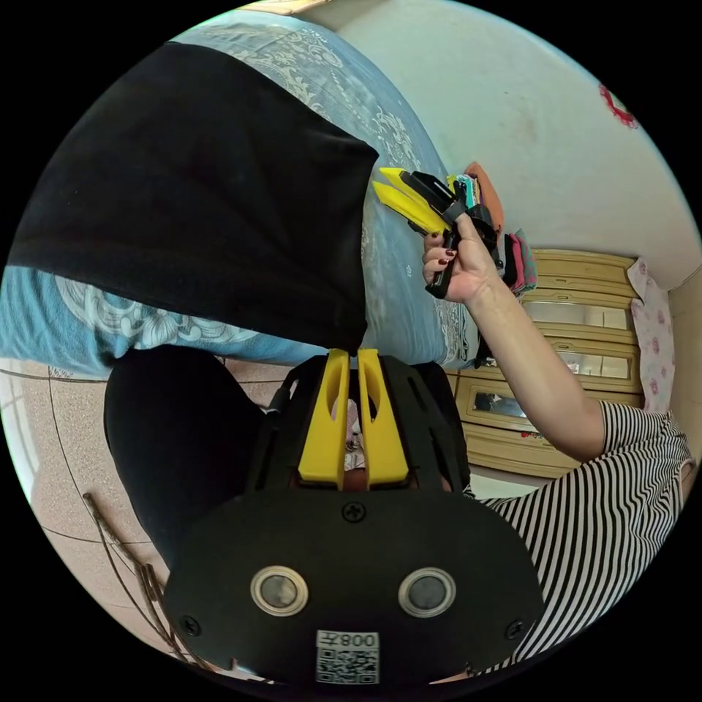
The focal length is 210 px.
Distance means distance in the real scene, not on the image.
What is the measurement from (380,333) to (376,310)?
4.8 cm

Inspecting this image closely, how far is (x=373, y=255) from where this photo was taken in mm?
380

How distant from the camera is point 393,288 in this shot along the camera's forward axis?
44.8 cm

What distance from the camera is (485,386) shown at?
1894 millimetres

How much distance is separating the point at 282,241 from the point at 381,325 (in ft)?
0.87

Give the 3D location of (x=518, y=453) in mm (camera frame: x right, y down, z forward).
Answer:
(1722, 995, 1617)

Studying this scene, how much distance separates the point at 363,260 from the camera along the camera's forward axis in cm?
35.9

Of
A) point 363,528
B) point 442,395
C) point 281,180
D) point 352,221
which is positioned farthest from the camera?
point 442,395

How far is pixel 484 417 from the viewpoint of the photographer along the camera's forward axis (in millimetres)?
1865

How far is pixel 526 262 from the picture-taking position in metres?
1.20

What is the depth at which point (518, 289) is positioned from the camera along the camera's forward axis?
1318mm

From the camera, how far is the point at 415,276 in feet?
1.77

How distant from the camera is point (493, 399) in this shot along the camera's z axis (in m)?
1.83

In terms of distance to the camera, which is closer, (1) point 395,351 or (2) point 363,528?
(2) point 363,528

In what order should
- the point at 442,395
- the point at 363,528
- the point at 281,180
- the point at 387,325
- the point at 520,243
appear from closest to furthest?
the point at 363,528, the point at 281,180, the point at 387,325, the point at 442,395, the point at 520,243

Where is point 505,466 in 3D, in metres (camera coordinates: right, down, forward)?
(1.637, 1.179, 1.694)

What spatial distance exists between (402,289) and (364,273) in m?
0.15

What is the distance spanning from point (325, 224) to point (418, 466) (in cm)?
29.8

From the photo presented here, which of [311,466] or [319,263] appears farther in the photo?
[319,263]

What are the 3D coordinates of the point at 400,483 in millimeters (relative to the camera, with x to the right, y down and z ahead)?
(15, 42, 61)

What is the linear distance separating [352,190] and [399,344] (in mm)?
343

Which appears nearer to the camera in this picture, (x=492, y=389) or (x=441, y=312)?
(x=441, y=312)

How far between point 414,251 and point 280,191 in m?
0.44
